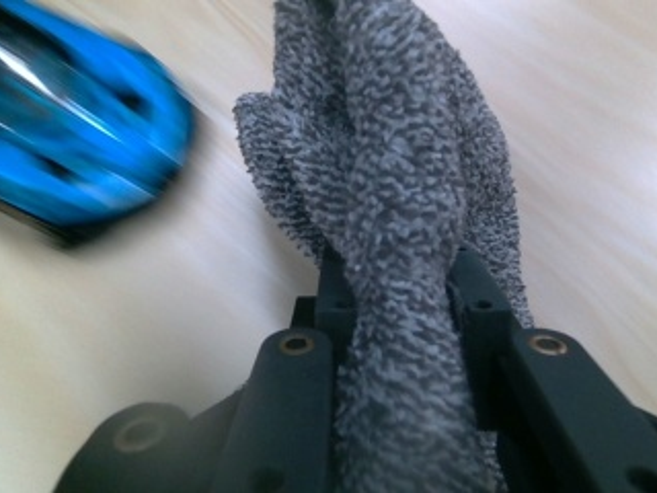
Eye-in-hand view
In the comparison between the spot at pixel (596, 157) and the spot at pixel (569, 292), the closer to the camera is the spot at pixel (569, 292).
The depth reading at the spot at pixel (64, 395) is 12.7 cm.
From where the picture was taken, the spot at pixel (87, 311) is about 13.8 cm away.
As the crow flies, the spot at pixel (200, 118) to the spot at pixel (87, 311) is 8.1 cm.
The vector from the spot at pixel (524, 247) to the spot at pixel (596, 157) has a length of 5.5 cm.
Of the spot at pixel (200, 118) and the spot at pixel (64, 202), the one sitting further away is the spot at pixel (200, 118).
